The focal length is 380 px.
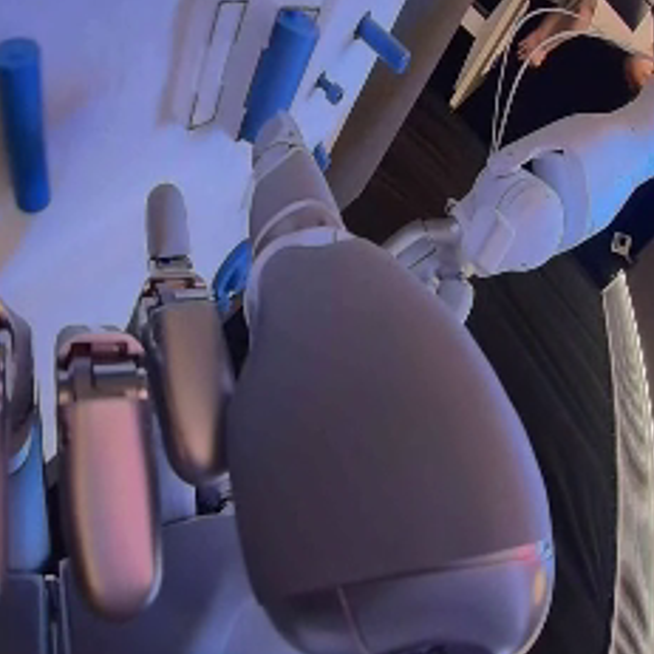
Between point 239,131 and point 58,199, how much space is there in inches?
3.95

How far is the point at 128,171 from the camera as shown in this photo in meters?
0.16

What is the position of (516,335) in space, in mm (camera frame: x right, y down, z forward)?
(851, 41, 1634)

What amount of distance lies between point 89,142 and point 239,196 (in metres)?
0.17

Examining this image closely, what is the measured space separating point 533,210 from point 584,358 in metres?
1.84

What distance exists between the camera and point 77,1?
82 mm

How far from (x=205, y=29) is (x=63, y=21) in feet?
0.20

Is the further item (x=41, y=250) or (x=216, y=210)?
(x=216, y=210)

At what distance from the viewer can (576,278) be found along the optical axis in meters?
1.90

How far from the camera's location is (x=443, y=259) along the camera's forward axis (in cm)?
43.1

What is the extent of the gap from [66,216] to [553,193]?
0.42 meters

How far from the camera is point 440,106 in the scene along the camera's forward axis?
2221 millimetres

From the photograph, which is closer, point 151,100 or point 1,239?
point 1,239

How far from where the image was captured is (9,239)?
0.373 feet

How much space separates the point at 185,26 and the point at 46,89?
0.205 ft

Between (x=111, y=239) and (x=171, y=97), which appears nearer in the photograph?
(x=171, y=97)

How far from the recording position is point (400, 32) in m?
0.37

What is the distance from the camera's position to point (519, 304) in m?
1.69

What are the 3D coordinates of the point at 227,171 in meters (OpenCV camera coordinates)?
(-0.065, -0.084, 0.242)

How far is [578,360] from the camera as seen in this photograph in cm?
178.0

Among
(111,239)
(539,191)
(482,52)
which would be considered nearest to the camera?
(111,239)

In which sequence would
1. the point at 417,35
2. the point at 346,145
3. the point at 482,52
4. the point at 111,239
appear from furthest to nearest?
the point at 482,52
the point at 346,145
the point at 417,35
the point at 111,239

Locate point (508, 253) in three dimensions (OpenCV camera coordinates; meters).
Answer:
(0.190, -0.057, 0.379)
